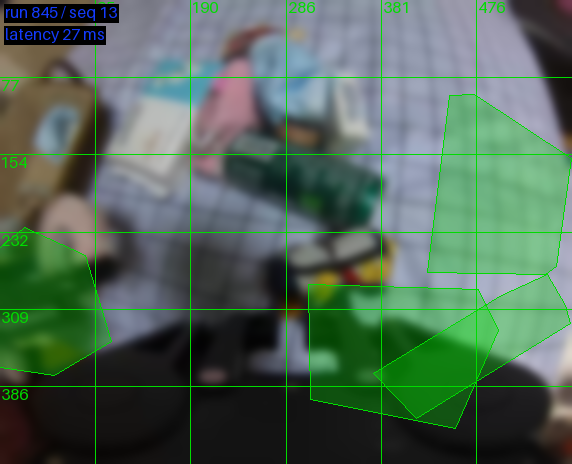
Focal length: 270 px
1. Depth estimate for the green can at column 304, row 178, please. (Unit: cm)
19.5
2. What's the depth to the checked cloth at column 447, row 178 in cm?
21.2
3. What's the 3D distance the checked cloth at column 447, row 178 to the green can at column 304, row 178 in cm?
13.5
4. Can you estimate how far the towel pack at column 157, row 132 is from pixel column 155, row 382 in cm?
23.3
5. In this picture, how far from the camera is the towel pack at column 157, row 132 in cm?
21.5
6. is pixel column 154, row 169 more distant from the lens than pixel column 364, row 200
Yes
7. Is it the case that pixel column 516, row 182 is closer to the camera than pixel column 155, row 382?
No
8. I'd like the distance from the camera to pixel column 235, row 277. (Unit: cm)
22.5
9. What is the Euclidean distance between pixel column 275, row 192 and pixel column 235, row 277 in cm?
8.0
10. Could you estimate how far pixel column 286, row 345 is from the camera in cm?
20.7
